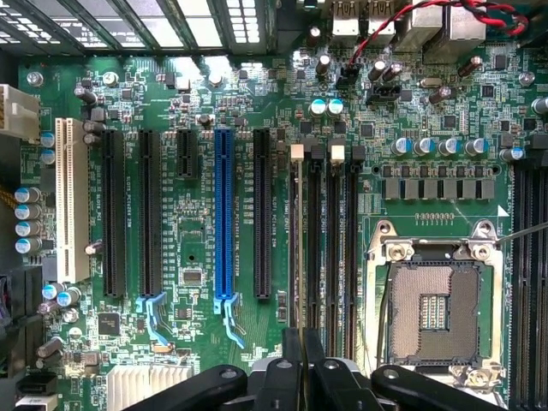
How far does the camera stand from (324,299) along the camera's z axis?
187mm

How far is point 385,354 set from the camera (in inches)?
7.38

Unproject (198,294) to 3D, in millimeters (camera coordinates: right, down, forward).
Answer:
(-42, 48, 189)

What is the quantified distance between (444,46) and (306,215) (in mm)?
108

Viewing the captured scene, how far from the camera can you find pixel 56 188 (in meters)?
0.185

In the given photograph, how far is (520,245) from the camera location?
0.183 meters

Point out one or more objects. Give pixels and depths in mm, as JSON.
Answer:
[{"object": "CPU socket", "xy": [432, 312], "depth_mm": 187}]

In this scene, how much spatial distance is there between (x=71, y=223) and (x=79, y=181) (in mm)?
23

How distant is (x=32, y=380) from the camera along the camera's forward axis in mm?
185

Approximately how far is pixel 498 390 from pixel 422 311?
6.3 cm

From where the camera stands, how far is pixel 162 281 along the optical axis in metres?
0.189

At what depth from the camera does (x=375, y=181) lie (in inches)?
7.36

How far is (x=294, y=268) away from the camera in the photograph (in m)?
0.188

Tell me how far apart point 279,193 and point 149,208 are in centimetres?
7.1

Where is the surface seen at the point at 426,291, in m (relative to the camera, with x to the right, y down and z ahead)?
(0.085, 0.046, 0.186)
